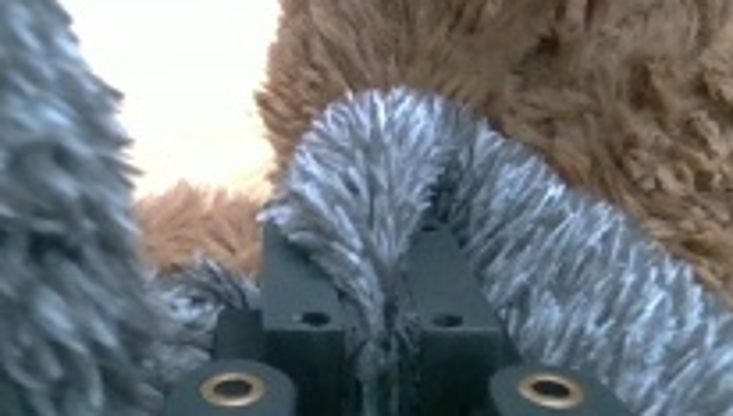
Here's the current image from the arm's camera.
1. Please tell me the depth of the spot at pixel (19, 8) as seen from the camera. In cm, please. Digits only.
6.2
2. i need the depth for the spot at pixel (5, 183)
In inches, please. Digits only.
2.4
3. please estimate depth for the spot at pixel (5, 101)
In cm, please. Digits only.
6.0
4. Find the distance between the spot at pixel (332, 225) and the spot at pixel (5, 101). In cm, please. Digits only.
4.8
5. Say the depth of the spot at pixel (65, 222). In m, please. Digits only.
0.063
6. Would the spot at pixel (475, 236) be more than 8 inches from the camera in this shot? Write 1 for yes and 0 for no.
0
